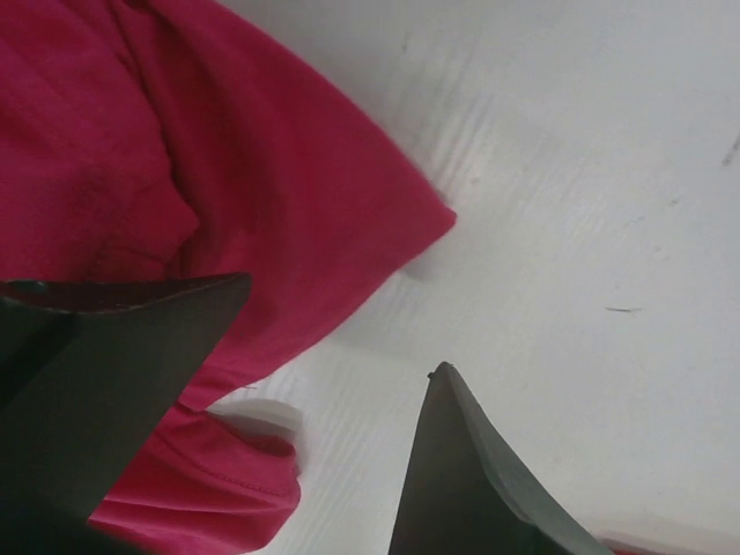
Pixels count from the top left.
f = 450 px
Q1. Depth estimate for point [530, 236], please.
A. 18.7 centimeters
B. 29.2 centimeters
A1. A.

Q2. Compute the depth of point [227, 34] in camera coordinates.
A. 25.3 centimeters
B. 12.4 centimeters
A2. B.

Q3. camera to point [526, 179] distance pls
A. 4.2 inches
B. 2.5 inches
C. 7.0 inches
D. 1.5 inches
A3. C.

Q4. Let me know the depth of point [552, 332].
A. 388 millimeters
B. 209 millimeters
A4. B.

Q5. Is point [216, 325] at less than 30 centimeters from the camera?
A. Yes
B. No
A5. A.

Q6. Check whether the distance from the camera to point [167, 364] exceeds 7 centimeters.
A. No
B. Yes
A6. B.

